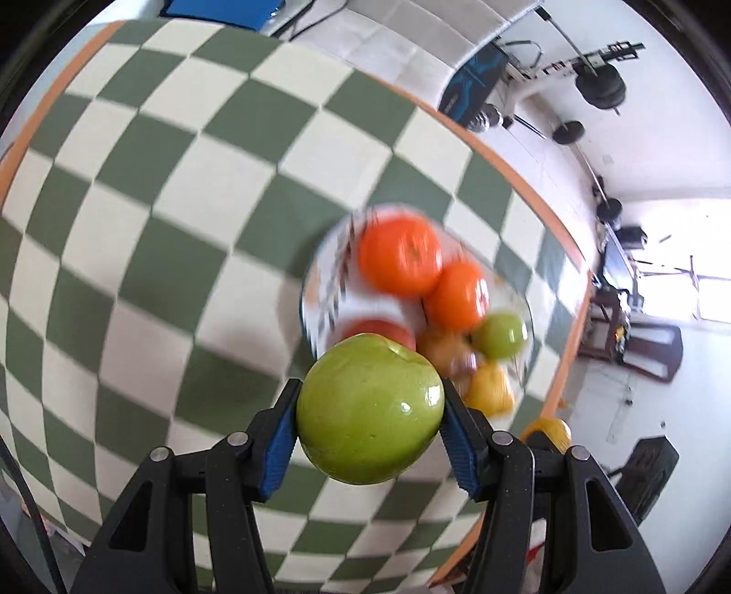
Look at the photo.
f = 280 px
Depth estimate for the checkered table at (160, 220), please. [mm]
About 168 mm from the camera.
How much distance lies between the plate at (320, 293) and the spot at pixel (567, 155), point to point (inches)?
I'd say 97.1 in.
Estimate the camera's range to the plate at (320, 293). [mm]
Depth: 205 mm.
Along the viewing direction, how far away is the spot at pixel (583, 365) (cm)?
164.5 cm.
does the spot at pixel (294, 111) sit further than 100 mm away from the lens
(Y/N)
Y
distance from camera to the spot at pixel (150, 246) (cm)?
16.7 cm from the camera.
